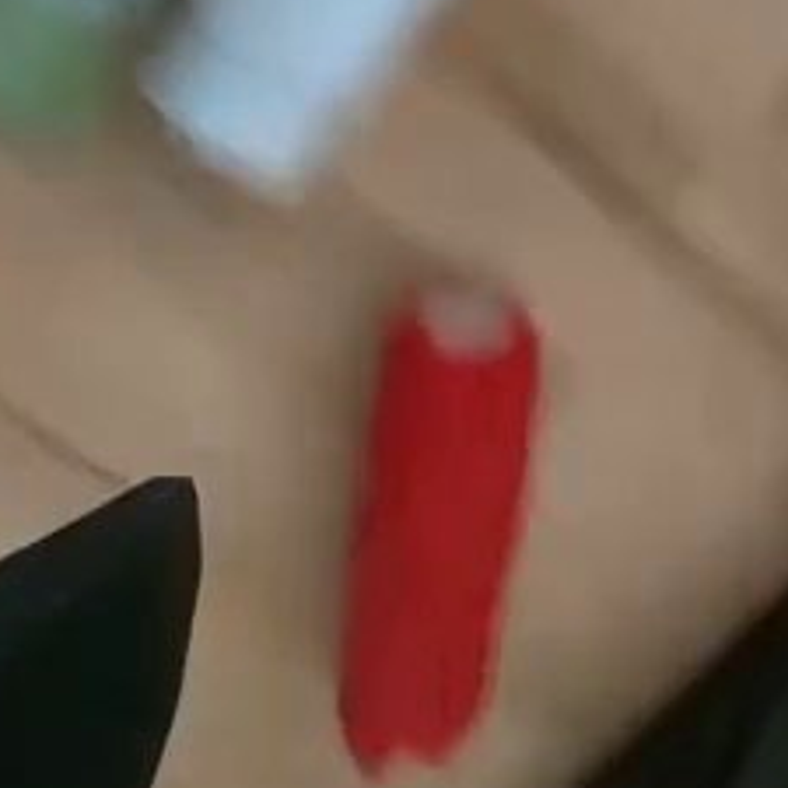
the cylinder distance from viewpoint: 271 millimeters.
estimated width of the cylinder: 40 millimeters.
